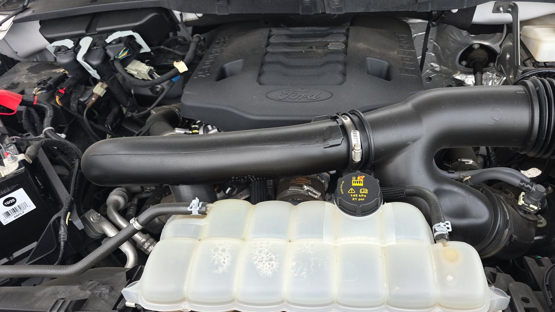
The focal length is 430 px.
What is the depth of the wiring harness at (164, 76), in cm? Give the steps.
Endpoints: (113, 65), (201, 39)
Real span ≈ 18.8 cm
Span in pixels = √((201 - 113)² + (65 - 39)²) = 92 px
Distance from the camera = focal length × real span / span in pixels = 430 × 18.8 / 92 = 87.9 cm
